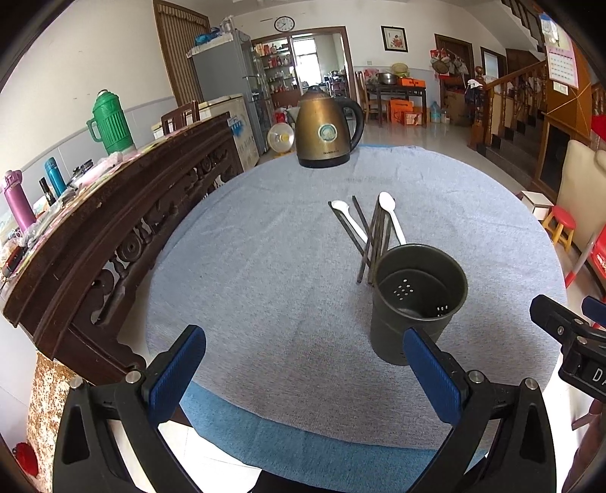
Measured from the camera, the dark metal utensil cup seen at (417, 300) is 22 cm away.
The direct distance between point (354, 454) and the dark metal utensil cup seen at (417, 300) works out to 17 cm.
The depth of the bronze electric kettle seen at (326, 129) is 54 cm.
